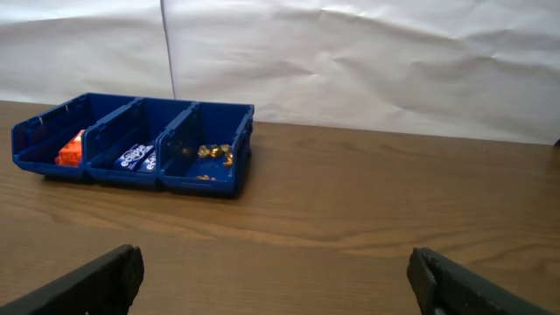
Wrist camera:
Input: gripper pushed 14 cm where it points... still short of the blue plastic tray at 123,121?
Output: Yep
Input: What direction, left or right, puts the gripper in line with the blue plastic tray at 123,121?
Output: Left
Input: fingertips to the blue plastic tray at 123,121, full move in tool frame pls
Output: 24.1 cm left, 7.9 cm down, 33.2 cm forward
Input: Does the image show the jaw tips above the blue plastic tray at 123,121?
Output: Nope
